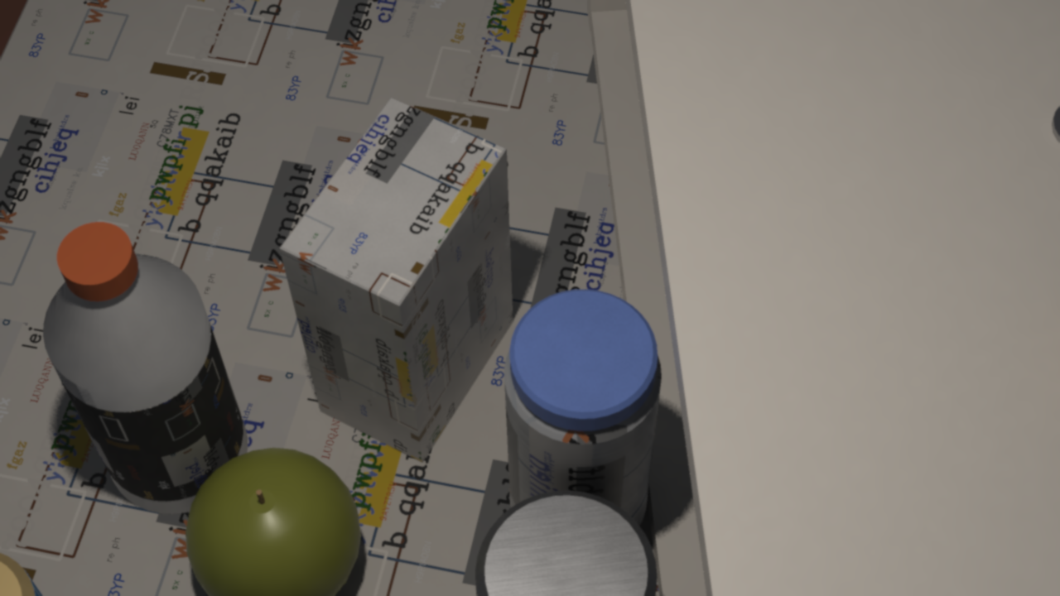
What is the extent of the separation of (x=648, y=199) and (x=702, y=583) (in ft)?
0.70

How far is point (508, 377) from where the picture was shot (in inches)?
28.18

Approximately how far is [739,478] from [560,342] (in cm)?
10.9

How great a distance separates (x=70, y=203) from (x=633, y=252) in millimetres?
303

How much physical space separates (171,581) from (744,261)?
1.061 ft

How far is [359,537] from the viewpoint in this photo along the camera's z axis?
0.79 m

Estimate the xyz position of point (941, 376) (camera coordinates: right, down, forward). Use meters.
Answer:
(0.155, 0.030, 0.650)

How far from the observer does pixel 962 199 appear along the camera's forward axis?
0.69 m

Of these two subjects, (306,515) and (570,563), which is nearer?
(570,563)

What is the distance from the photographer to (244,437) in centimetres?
83.9

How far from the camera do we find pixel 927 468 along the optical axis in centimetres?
63.0

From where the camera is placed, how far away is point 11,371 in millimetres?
870

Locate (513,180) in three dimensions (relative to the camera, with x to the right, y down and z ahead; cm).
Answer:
(-0.9, -6.3, 92.7)

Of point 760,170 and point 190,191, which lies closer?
point 760,170

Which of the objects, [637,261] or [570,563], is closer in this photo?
[570,563]

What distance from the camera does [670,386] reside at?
2.767 ft

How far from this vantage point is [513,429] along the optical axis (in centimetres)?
73.1
